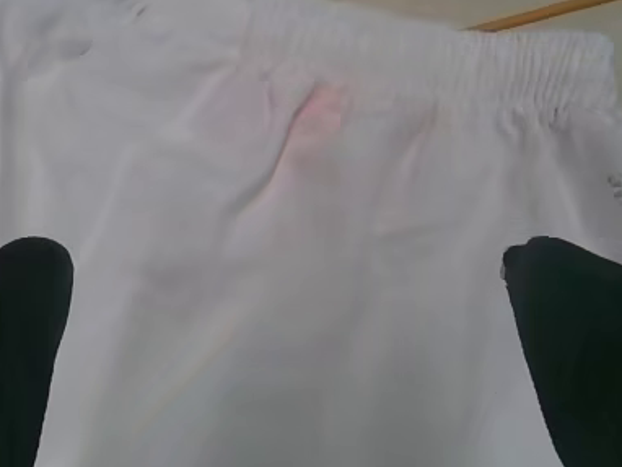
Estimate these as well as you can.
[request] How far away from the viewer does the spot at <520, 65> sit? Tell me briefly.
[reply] Around 10.0 in.
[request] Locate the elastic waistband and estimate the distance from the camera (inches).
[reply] <432, 65>, 10.0 in
